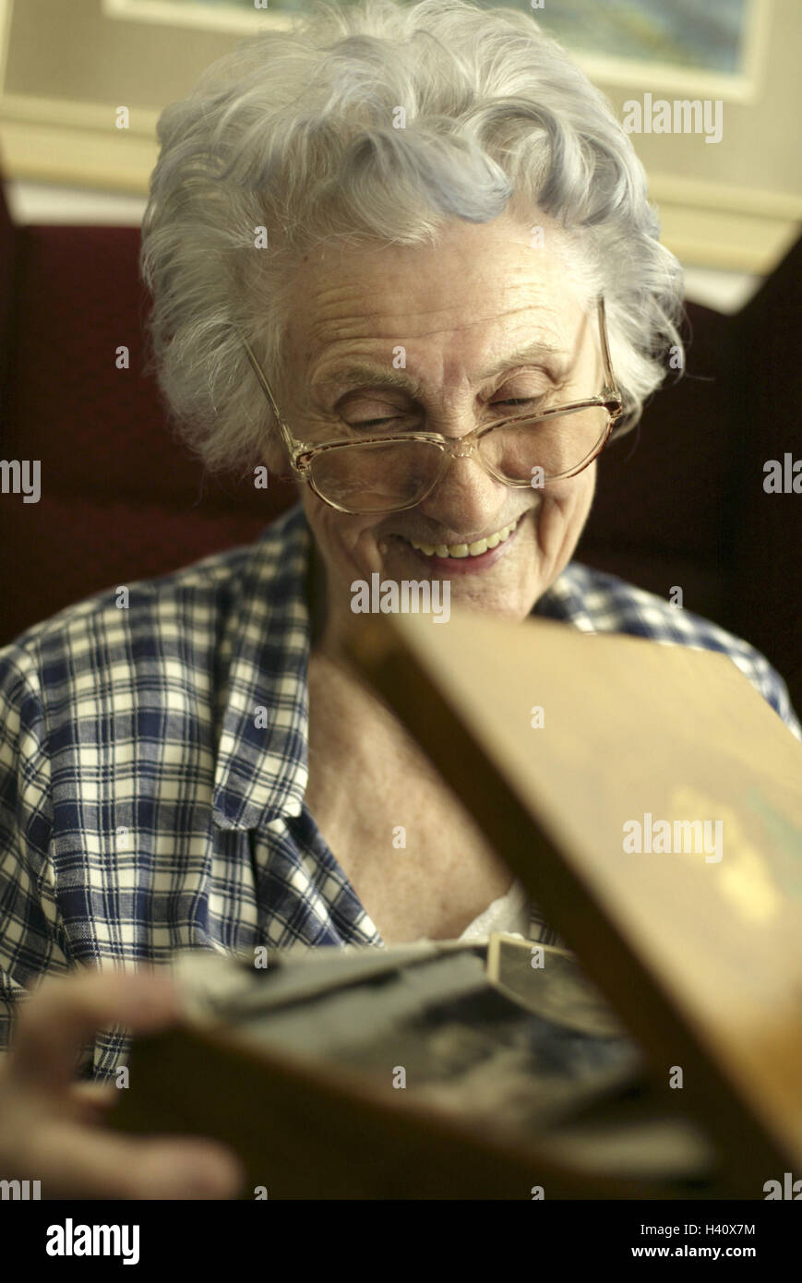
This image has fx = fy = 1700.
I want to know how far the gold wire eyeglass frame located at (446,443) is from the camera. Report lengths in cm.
About 65.7 centimetres
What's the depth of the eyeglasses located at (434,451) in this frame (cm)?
About 66.2 centimetres
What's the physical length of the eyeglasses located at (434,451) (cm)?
About 13.0 centimetres
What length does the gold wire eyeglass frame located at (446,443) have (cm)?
About 13.5 centimetres
